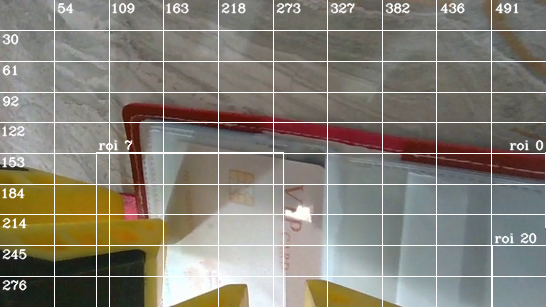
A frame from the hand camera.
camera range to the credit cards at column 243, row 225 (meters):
0.113
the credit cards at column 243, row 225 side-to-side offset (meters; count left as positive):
0.010
